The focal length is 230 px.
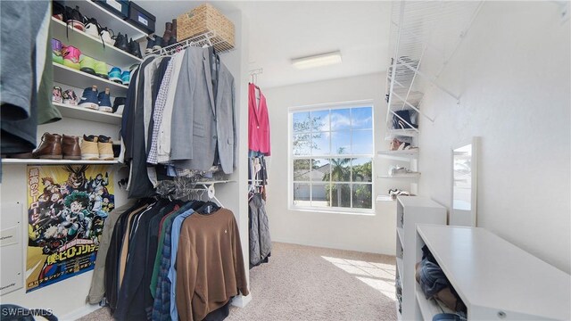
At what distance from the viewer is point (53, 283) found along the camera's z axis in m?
1.62

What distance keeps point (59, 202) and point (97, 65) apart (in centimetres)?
101

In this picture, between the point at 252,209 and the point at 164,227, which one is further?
the point at 252,209

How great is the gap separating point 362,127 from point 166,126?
2.77 metres

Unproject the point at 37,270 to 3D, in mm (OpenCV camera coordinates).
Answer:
(-1626, 724, 1537)

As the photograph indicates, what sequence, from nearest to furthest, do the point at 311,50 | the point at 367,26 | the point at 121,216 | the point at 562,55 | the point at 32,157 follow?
the point at 562,55 → the point at 32,157 → the point at 121,216 → the point at 367,26 → the point at 311,50

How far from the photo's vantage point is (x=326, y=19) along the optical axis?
2.07 meters

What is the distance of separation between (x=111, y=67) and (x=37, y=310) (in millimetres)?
1879

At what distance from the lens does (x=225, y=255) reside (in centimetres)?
170

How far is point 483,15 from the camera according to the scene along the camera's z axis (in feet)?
3.74

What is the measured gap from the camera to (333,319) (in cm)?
178

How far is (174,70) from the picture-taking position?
158cm

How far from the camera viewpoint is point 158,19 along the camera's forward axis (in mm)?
2168

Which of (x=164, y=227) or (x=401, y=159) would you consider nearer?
(x=164, y=227)

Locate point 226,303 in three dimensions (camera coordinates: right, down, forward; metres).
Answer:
(-0.44, 1.07, 1.75)

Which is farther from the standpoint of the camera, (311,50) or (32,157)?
(311,50)

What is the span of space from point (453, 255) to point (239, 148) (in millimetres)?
1612

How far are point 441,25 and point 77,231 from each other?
2.88 meters

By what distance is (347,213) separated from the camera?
3.39 metres

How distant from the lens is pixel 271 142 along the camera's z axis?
385 cm

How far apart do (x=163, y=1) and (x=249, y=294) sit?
8.44 ft

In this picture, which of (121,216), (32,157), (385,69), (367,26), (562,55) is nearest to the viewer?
(562,55)

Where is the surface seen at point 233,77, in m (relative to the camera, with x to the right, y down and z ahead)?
(-0.44, -0.71, 1.98)
